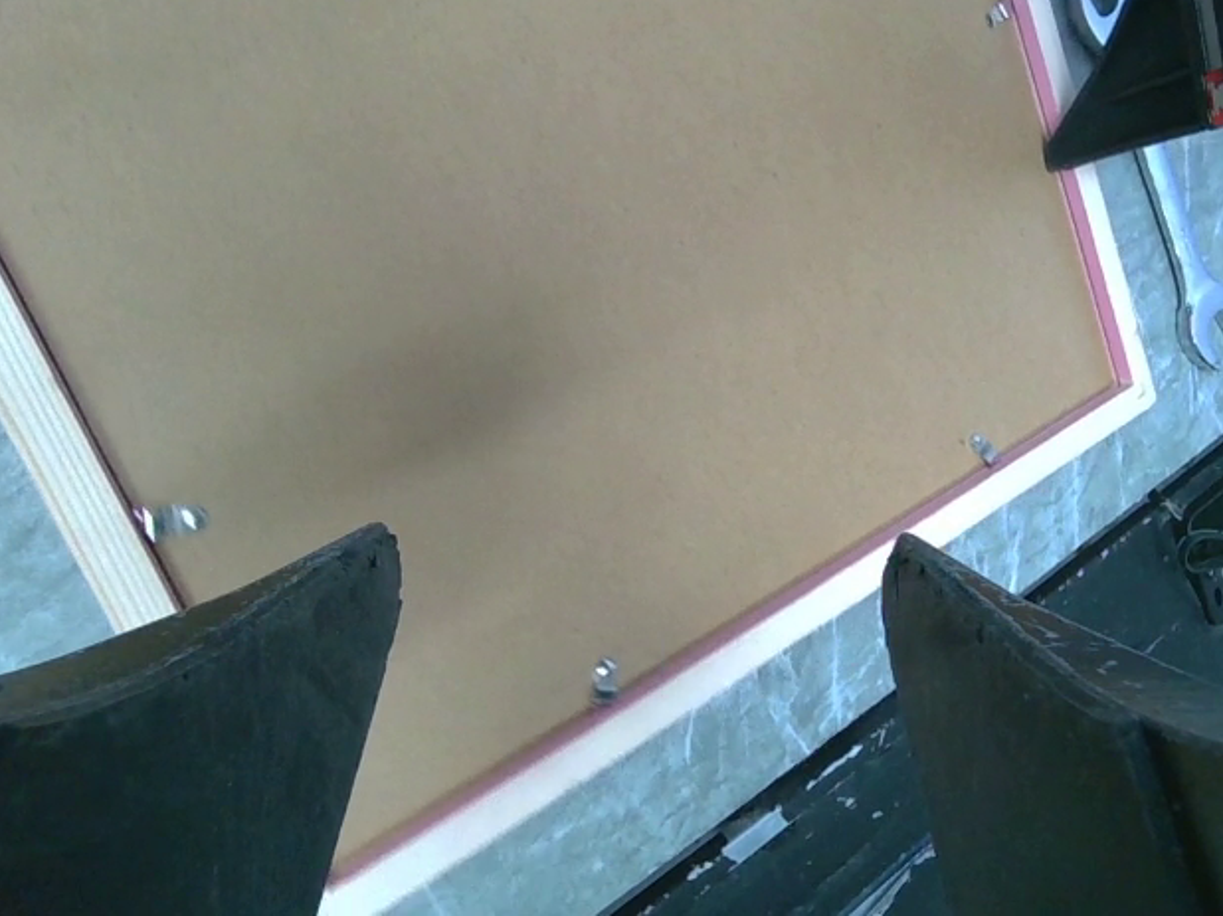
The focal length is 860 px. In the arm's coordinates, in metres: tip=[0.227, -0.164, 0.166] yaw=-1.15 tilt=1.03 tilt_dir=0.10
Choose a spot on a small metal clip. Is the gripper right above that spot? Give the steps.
Small metal clip: at (167, 521)
Going straight down, the gripper lands at: (441, 519)
Offset right in the picture ~ -0.080 m
Offset up in the picture ~ 0.000 m
Picture right, in the arm's axes = (cos(yaw), sin(yaw)) = (cos(-1.15), sin(-1.15)) = (0.408, -0.913)
Picture up, in the arm's axes = (-sin(yaw), cos(yaw)) = (0.913, 0.408)
Move = offset right * picture right + offset up * picture up = -0.080 * (0.408, -0.913) + 0.000 * (0.913, 0.408) = (-0.033, 0.073) m
Target = tip + move = (0.227, -0.164) + (-0.033, 0.073) = (0.194, -0.091) m
Length of the move = sqrt((-0.033)**2 + 0.073**2) = 0.080 m
Lined up (within 0.02 m)? 0.080 >= 0.02, so no
